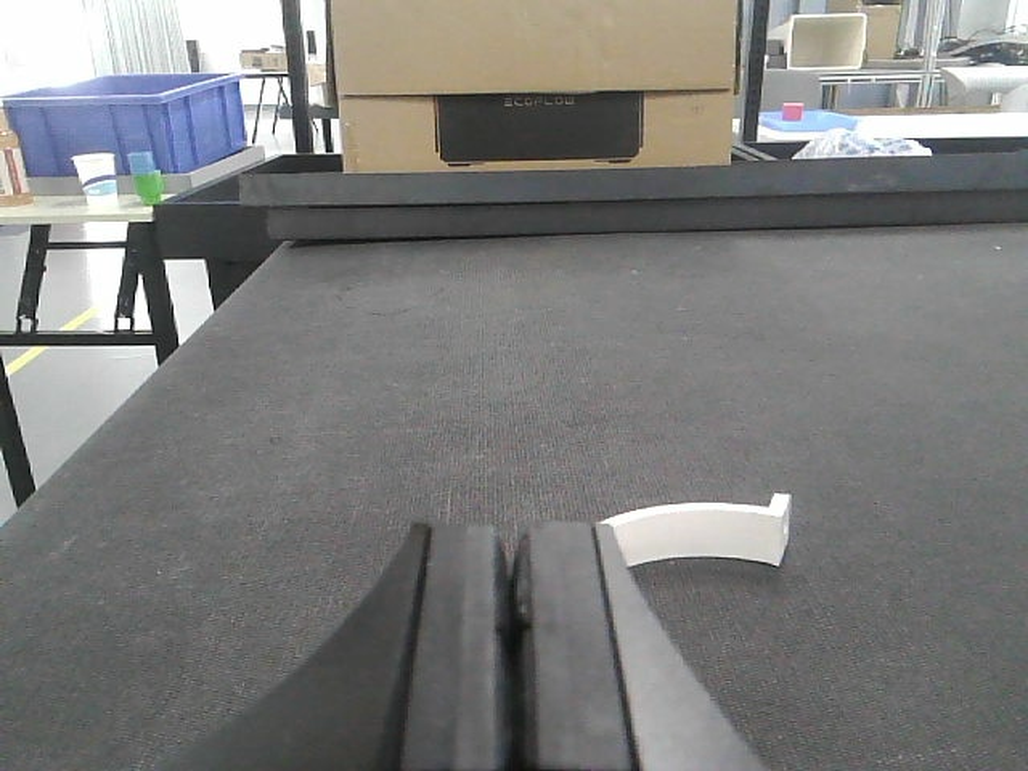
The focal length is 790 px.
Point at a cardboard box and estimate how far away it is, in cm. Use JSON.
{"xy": [487, 132], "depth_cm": 93.1}
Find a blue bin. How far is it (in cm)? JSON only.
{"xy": [183, 119], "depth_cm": 151.9}
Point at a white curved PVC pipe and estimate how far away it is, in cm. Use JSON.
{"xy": [730, 530], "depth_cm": 36.6}
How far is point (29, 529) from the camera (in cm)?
41.2
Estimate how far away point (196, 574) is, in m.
0.369
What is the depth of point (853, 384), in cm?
54.3
